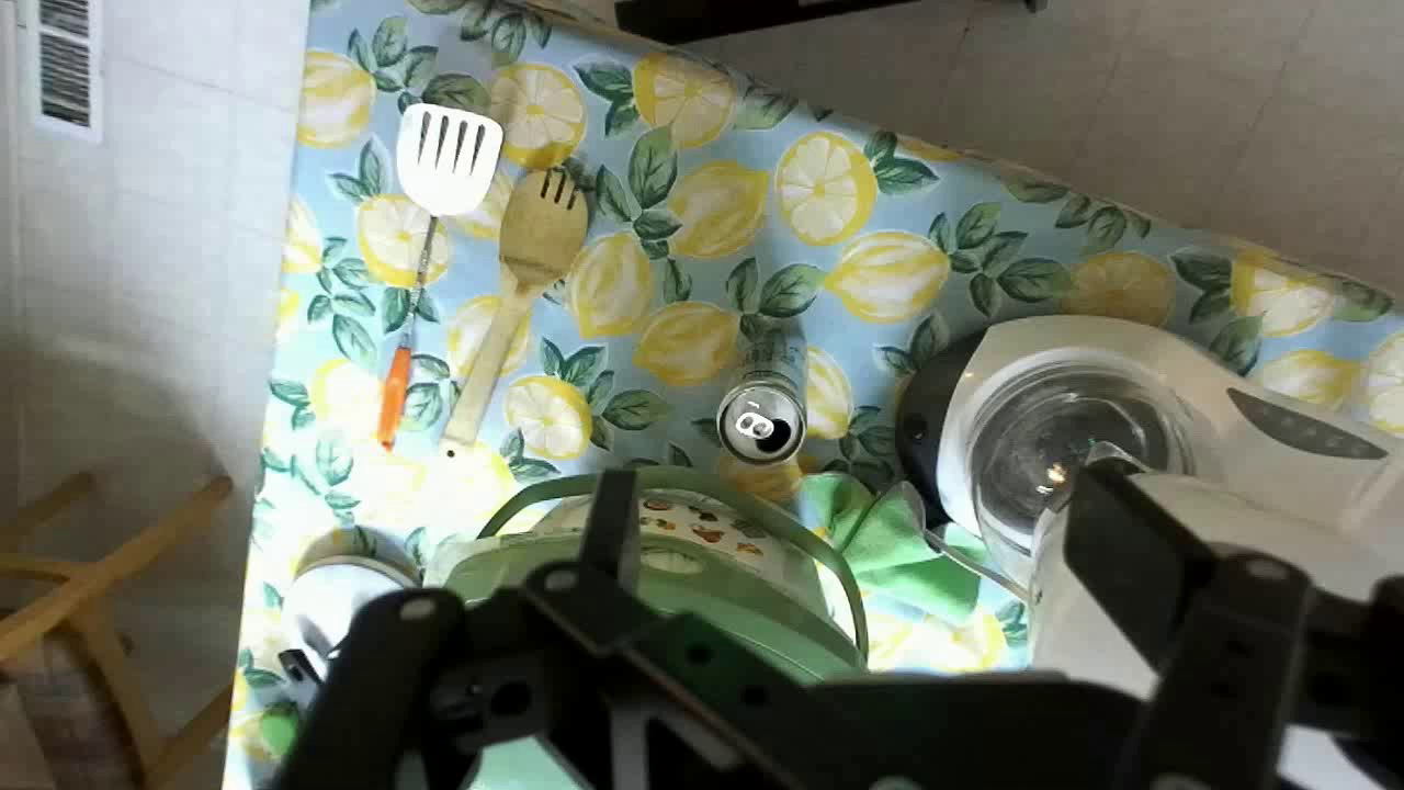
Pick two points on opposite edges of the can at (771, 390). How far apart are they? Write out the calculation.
True span ≈ 4.6 cm
Edge pixels: (729, 390), (804, 391)
Apparent span = √((804 − 729)² + (391 − 390)²) = 75 px
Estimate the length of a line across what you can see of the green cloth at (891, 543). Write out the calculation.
True span ≈ 16.6 cm
Edge pixels: (832, 472), (959, 624)
Apparent span = √((959 − 832)² + (624 − 472)²) = 198 px
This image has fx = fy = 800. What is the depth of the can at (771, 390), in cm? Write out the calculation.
Distance from the camera = focal length × true span ÷ apparent span = 800 × 4.6 ÷ 75 = 49.1 cm
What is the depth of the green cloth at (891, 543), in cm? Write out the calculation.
Distance from the camera = focal length × true span ÷ apparent span = 800 × 16.6 ÷ 198 = 67.1 cm
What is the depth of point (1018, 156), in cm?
124.3
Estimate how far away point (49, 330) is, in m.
1.671
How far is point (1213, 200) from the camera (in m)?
1.232
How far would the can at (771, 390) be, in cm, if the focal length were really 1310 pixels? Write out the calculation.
Distance from the camera = focal length × true span ÷ apparent span = 1310 × 4.6 ÷ 75 = 80.3 cm
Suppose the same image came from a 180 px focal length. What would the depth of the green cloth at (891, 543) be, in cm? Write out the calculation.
Distance from the camera = focal length × true span ÷ apparent span = 180 × 16.6 ÷ 198 = 15.1 cm
